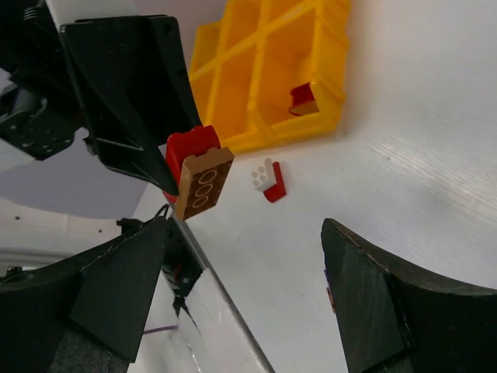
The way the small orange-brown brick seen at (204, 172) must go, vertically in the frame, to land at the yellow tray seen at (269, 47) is up.
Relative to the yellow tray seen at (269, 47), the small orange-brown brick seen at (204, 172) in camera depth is closer.
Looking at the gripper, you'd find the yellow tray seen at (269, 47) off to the right in this shot.
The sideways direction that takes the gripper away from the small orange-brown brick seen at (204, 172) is right.
